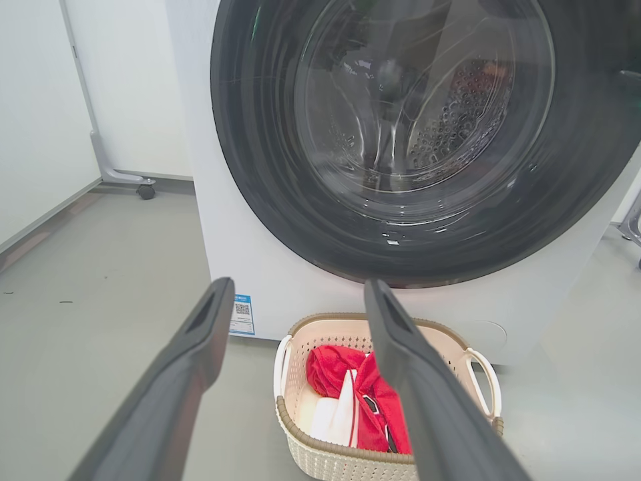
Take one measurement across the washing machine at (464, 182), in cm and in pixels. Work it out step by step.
Actual size ≈ 56.4 cm
Edges: (194, 182), (629, 182)
Apparent size = 629 - 194 = 435 px
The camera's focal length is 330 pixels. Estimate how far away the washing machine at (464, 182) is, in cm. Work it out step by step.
Distance from the camera = focal length * actual size / apparent size = 330 * 56.4 / 435 = 42.8 cm
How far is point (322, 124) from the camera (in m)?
0.426
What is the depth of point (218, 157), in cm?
43.3
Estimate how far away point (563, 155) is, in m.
0.354
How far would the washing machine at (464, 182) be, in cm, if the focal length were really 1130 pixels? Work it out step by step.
Distance from the camera = focal length * actual size / apparent size = 1130 * 56.4 / 435 = 146.5 cm
